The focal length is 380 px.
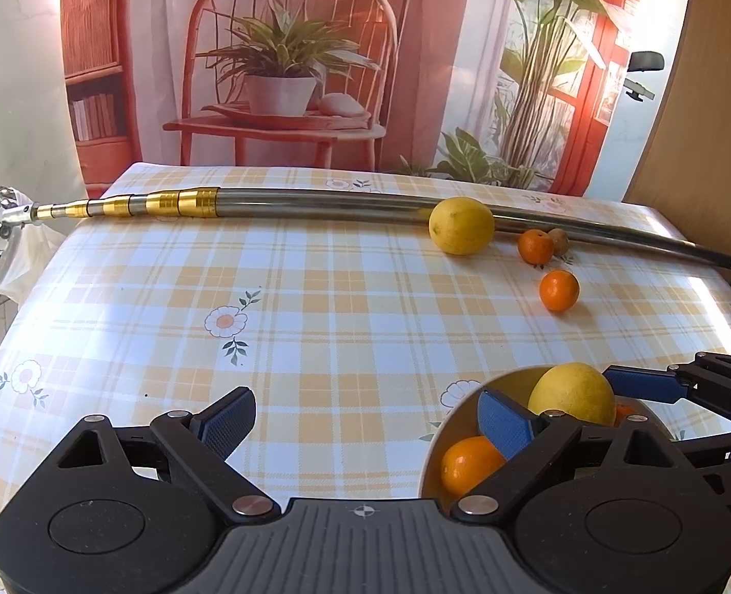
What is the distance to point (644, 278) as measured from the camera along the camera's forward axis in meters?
0.376

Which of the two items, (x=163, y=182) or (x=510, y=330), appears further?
(x=163, y=182)

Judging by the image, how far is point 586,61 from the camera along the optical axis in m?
0.586

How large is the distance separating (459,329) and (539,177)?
0.654 metres

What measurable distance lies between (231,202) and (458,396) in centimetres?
26.9

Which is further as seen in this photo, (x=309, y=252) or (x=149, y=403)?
(x=309, y=252)

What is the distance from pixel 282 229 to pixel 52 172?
951mm

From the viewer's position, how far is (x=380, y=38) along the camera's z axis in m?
0.593

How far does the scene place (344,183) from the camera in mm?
442

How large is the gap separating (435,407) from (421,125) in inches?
25.63

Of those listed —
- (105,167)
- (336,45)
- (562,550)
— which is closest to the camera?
(562,550)

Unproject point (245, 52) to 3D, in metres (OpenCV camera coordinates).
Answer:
(-0.227, -0.465, 0.594)

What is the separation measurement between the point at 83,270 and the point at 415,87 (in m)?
0.650

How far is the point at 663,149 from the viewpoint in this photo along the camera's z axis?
538mm

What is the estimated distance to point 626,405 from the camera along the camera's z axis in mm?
201

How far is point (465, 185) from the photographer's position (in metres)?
0.490

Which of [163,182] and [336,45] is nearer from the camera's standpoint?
[163,182]

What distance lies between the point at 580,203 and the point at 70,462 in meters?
0.627

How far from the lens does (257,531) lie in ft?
0.170

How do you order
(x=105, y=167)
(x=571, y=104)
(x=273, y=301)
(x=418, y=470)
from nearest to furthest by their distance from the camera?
(x=418, y=470)
(x=273, y=301)
(x=571, y=104)
(x=105, y=167)

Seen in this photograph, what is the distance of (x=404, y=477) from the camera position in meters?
0.195

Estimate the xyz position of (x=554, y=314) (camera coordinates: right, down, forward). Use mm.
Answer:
(167, 15, 310)

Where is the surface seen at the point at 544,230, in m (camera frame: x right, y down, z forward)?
(0.198, -0.074, 0.389)
